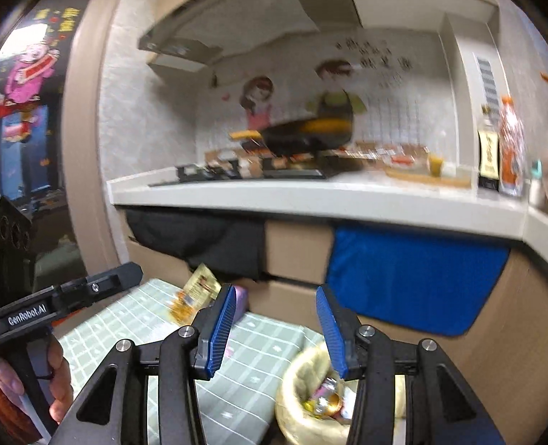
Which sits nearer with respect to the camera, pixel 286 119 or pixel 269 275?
pixel 269 275

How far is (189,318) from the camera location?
0.464m

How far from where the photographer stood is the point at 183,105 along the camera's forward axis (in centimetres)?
110.1

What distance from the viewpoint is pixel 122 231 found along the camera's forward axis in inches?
34.45

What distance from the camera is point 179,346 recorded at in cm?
6.7

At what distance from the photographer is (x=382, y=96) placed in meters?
0.722

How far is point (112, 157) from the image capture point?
0.784 metres

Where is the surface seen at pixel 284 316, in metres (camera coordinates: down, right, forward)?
(0.237, 0.026, 0.526)

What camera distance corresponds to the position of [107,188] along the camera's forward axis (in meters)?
0.787

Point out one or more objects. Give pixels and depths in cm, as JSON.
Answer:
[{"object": "counter", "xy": [312, 198], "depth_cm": 38.4}, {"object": "blue towel", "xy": [412, 275], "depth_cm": 34.5}]

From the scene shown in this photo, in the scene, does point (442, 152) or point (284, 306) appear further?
point (442, 152)

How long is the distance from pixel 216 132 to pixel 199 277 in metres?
0.918

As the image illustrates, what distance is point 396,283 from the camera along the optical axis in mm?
364

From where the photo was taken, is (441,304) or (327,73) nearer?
(441,304)

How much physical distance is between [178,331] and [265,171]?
0.614 m

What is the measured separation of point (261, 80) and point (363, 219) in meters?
0.943

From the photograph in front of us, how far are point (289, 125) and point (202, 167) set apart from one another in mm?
477

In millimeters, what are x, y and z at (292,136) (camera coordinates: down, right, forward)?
(-242, 51, 584)
